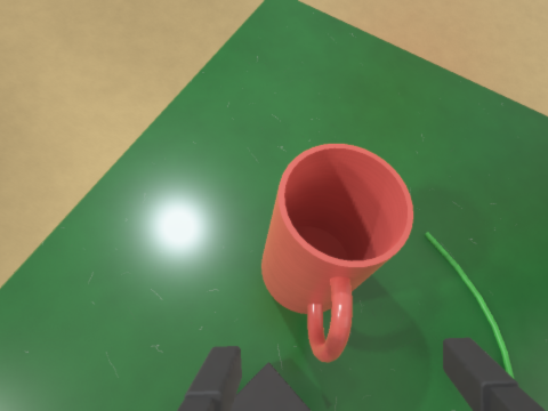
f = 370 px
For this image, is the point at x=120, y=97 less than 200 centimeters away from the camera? Yes.
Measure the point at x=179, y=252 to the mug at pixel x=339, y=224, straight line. ~11.9 centimeters
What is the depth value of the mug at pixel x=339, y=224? It's 27.1 centimeters away.
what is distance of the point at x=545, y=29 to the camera 164.5 centimeters.
